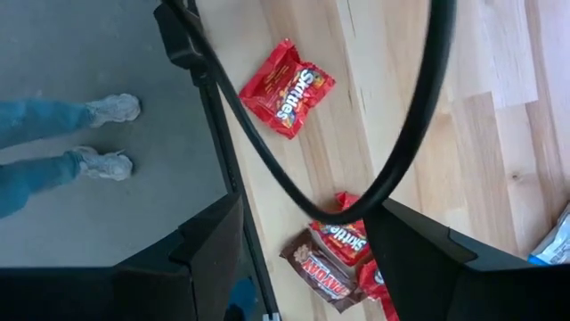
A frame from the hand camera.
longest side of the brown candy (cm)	10
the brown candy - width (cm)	3
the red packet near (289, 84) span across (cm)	7
